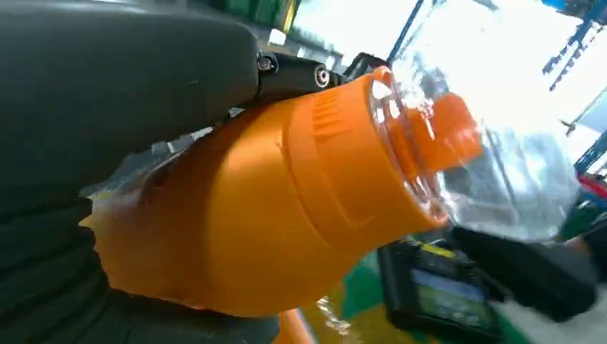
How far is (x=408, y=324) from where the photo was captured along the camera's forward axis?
0.410 meters

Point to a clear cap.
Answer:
(512, 172)

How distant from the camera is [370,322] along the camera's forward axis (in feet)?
1.313
